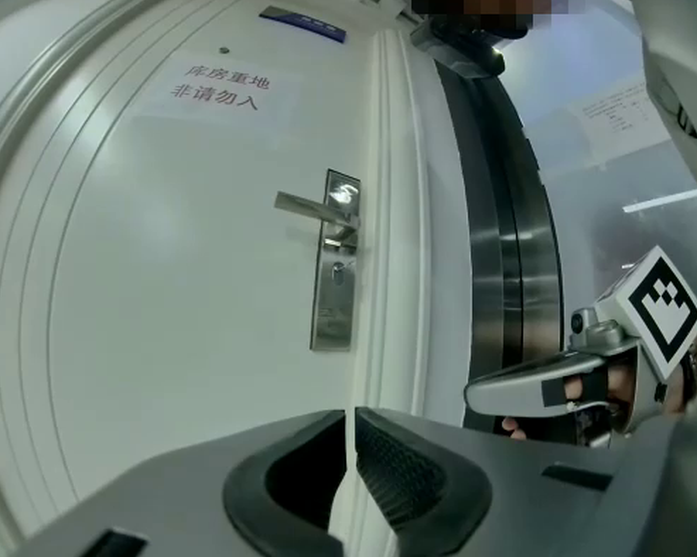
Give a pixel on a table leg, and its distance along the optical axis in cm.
I can't find the table leg in this picture.
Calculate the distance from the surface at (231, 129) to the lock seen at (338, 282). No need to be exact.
34 cm.
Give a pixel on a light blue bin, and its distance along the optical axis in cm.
I can't tell, because I don't see any light blue bin.
